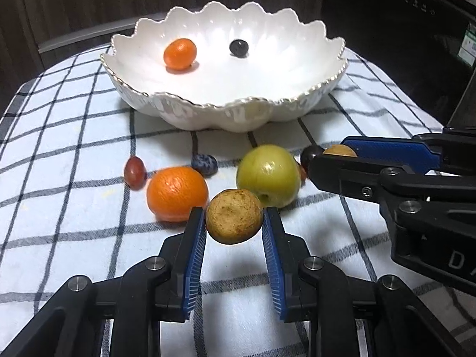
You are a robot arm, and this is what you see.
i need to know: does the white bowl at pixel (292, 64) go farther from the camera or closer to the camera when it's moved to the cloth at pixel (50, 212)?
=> Closer
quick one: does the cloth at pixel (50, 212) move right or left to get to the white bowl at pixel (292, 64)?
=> Right
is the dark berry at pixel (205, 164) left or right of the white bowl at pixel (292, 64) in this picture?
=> Left
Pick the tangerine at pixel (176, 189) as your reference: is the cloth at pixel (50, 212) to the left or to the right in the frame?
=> Left
